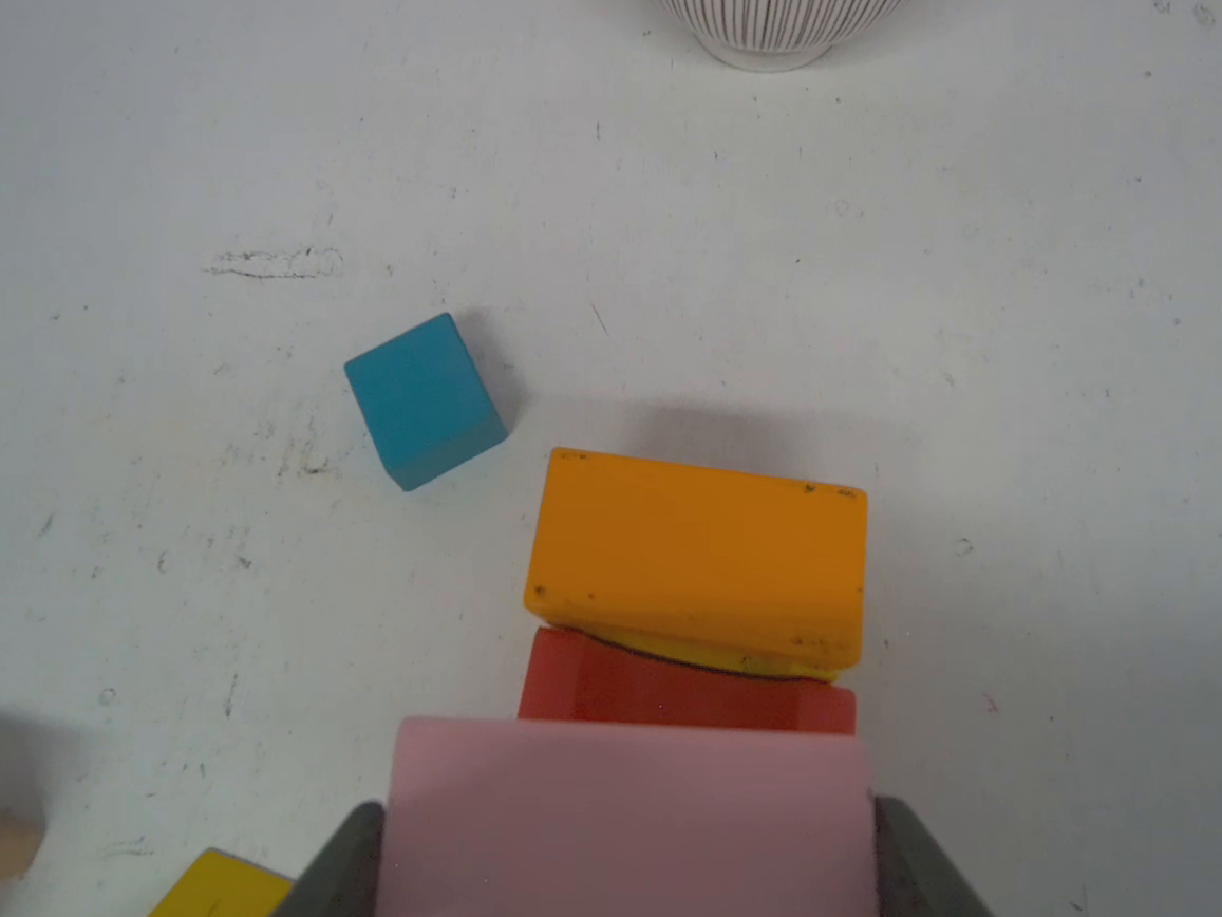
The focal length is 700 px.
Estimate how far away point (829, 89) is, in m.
0.209
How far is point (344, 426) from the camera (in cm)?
18.3
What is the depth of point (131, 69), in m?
0.235
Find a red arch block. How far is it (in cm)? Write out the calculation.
Pixel: (586, 678)
Edge pixels: (527, 673), (839, 687)
Size in the image = sqrt((839 - 527)^2 + (687 - 673)^2) = 312 px
Physical size ≈ 5.5 cm
Distance = focal length * physical size / size in the image = 700 * 5.5 / 312 = 12.3 cm
